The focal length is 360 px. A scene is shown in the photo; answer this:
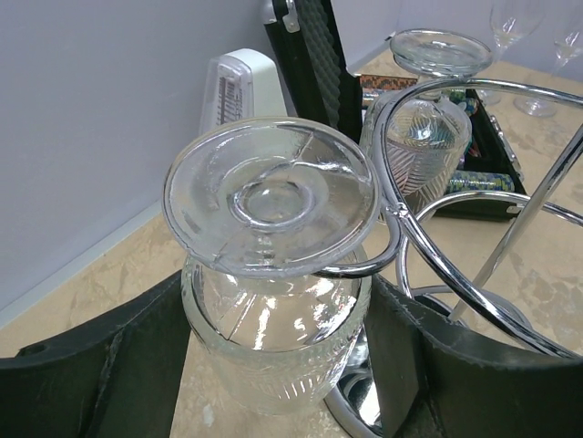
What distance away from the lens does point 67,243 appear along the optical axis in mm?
384

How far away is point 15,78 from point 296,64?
0.23m

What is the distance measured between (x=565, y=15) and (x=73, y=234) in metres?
0.90

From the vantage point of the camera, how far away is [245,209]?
104 mm

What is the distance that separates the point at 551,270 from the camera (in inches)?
15.29

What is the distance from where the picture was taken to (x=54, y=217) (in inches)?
14.19

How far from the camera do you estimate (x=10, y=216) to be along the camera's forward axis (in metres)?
0.33

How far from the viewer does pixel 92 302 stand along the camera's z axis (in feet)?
1.13

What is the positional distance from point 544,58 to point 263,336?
874 mm

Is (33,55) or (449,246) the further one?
(449,246)

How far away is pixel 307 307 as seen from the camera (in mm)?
116

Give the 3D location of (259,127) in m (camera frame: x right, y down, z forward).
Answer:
(-0.013, -0.031, 0.118)

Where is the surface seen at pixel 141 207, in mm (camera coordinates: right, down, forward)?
(-195, -18, 443)

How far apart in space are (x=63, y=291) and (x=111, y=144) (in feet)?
0.52

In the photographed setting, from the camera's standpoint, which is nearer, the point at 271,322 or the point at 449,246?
the point at 271,322

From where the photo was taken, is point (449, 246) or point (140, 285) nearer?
point (140, 285)

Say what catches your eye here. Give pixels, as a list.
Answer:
- clear wine glass (274,338)

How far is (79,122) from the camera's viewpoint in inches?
13.45
